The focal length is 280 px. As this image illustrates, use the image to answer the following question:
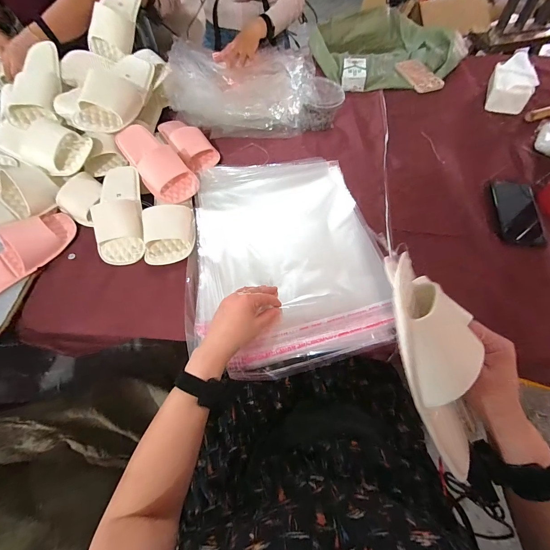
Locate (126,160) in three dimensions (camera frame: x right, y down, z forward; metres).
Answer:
(-0.348, -0.269, 0.666)

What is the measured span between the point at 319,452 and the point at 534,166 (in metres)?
0.849

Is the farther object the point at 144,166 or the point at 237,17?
the point at 237,17

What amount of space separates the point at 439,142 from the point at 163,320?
0.794 m

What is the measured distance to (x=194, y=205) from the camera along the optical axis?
2.070 ft

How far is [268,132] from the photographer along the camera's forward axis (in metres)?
0.757

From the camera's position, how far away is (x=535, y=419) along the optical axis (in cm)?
110.1

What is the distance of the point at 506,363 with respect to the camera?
302mm

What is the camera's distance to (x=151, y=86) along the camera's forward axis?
74.4cm

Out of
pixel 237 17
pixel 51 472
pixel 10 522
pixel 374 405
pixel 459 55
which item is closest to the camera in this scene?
pixel 374 405

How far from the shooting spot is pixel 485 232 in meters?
0.580

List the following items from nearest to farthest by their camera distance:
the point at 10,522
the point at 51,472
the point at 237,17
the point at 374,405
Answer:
the point at 374,405 → the point at 10,522 → the point at 51,472 → the point at 237,17

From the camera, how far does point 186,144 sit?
698mm

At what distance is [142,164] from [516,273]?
0.788m

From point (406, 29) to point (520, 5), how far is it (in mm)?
849

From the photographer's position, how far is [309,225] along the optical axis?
0.592 m

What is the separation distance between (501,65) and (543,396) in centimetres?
117.1

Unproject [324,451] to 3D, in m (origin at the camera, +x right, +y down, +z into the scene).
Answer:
(0.068, 0.244, 0.388)

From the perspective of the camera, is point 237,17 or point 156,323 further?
point 237,17

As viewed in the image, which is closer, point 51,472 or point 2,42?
point 51,472

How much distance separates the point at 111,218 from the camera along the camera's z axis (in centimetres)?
58.5

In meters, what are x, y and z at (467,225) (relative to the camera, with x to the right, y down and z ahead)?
(0.400, -0.103, 0.592)

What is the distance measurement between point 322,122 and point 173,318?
0.621m
